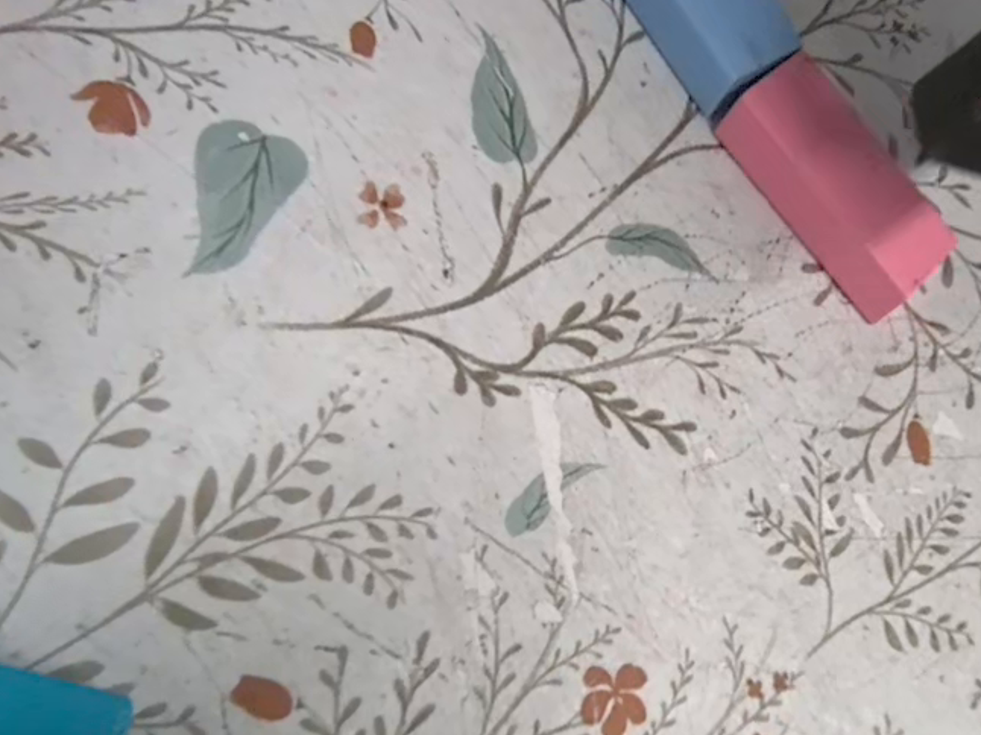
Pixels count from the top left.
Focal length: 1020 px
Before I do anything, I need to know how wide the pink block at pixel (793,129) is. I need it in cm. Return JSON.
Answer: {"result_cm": 3.1}
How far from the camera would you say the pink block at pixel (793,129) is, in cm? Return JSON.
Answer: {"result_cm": 24.4}
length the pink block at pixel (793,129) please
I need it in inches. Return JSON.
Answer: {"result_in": 2.4}
